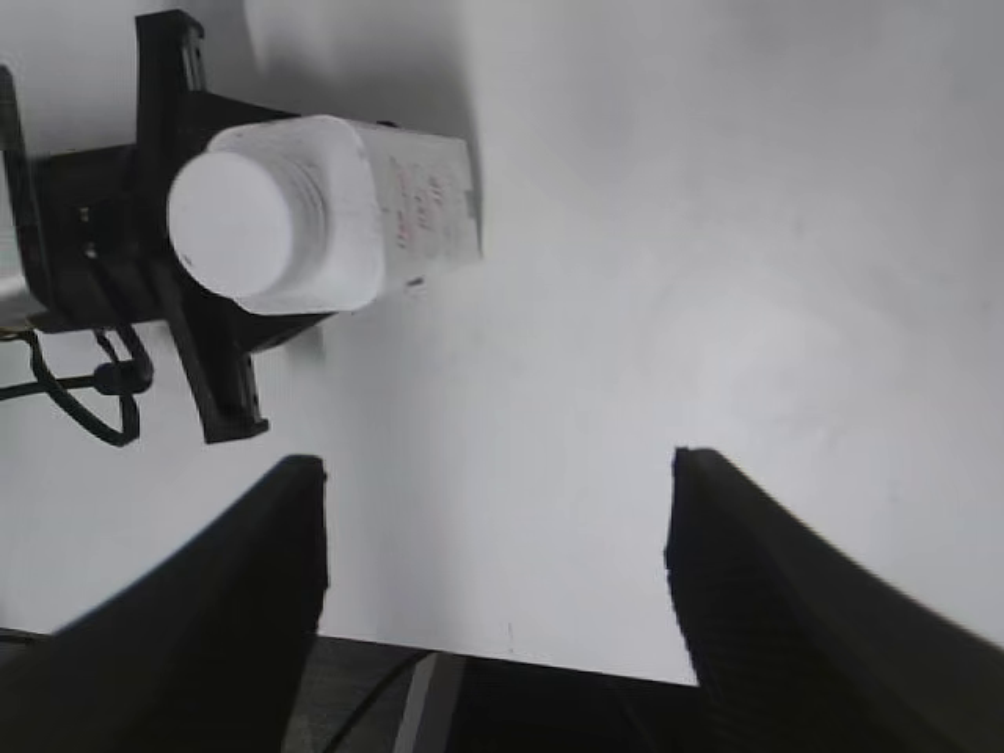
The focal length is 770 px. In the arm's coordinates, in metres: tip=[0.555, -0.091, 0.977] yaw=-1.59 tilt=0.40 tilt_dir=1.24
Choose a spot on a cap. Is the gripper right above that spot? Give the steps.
Cap: at (253, 214)
Going straight down, the gripper lands at: (681, 271)
Offset right in the image ≈ -0.097 m
Offset up in the image ≈ 0.032 m
Image right, in the arm's axes = (cos(yaw), sin(yaw)) = (cos(-1.59), sin(-1.59)) = (-0.019, -1.000)
Image up, in the arm's axes = (-sin(yaw), cos(yaw)) = (1.000, -0.019)
Move = offset right × image right + offset up × image up = -0.097 × (-0.019, -1.000) + 0.032 × (1.000, -0.019) = (0.034, 0.096) m
Goal = tip + move = (0.555, -0.091) + (0.034, 0.096) = (0.589, 0.005) m
Length of the move = √(0.034² + 0.096²) = 0.102 m
Lined up (within 0.02 m)? 0.102 ≥ 0.02, so no
